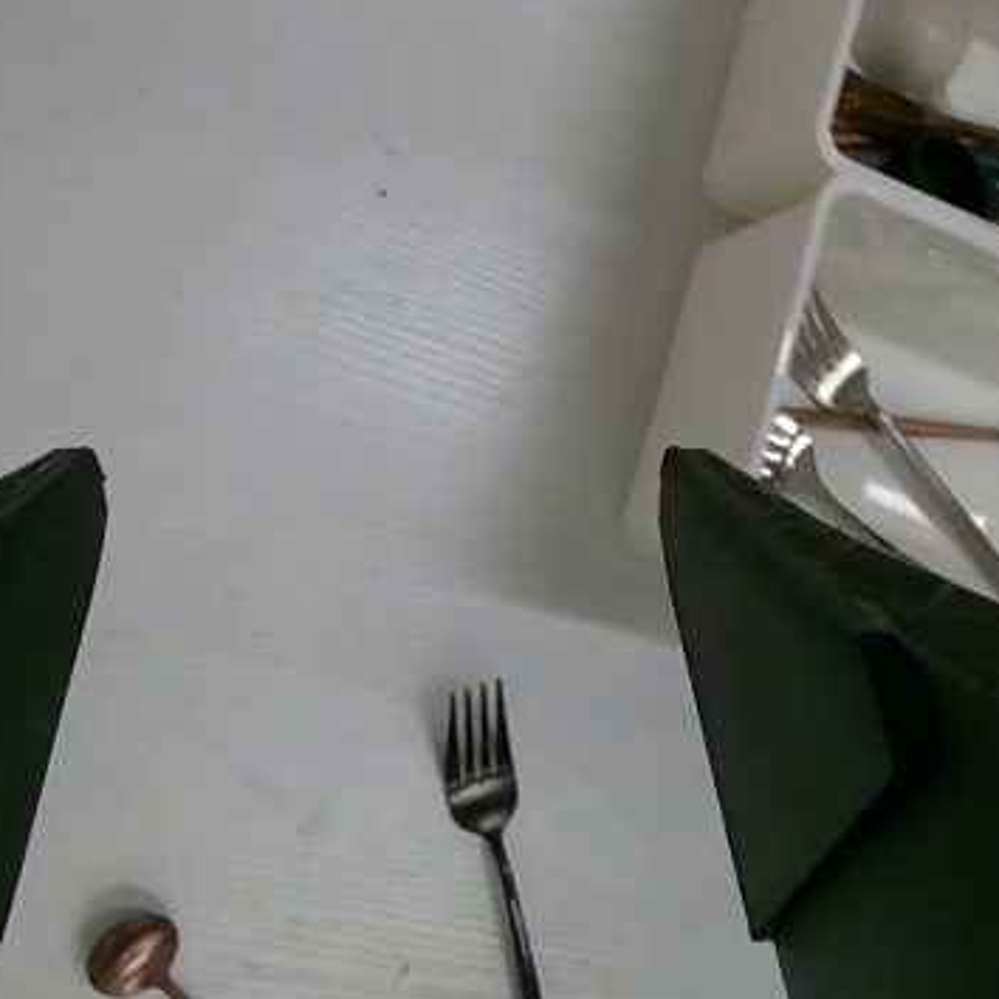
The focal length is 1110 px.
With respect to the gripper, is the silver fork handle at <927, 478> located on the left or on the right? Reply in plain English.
Confirmed: right.
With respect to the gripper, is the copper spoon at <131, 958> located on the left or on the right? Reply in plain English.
Confirmed: left.
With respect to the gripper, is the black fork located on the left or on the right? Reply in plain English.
Confirmed: right.
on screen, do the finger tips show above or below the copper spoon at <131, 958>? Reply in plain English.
In the picture, the finger tips are above the copper spoon at <131, 958>.
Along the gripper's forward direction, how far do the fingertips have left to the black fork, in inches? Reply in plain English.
1.9 inches from the fingertips.
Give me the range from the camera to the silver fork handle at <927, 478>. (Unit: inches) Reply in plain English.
Approximately 17.7 inches.
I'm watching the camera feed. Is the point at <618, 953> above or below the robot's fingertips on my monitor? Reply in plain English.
In the picture, the point at <618, 953> is below the robot's fingertips.
